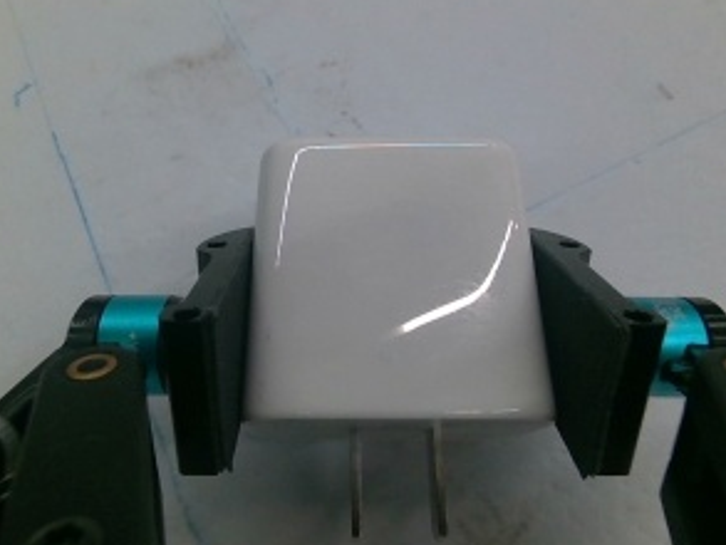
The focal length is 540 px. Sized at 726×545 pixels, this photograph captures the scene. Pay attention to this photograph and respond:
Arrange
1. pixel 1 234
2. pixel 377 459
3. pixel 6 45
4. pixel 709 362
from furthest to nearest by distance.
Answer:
1. pixel 6 45
2. pixel 1 234
3. pixel 377 459
4. pixel 709 362

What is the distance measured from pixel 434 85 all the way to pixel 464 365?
3.40 inches

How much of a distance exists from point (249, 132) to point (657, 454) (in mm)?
112

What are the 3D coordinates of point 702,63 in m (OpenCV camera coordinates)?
(0.086, -0.053, 0.138)

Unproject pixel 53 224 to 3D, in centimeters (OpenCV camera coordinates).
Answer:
(-7.4, -1.2, 12.5)

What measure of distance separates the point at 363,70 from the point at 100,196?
7.4 centimetres

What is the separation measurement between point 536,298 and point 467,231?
0.014 m

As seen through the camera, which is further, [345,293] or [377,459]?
[377,459]

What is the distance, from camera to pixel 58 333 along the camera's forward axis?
115mm

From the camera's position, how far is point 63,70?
0.472ft

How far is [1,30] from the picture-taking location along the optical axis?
0.495 feet

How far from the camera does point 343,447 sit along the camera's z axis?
10.4 centimetres

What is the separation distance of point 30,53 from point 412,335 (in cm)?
14.2

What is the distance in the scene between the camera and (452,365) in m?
0.076

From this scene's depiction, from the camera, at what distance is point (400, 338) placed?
7.7 centimetres

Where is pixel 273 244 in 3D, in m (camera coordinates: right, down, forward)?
(-0.014, -0.004, 0.083)

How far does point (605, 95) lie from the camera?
135 mm

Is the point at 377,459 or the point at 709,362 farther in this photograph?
the point at 377,459

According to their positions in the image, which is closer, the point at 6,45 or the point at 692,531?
the point at 692,531

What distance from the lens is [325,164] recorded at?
0.282 feet

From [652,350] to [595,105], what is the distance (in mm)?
86

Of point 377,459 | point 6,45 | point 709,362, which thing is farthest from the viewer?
point 6,45

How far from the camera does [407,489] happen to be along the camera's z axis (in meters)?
0.101
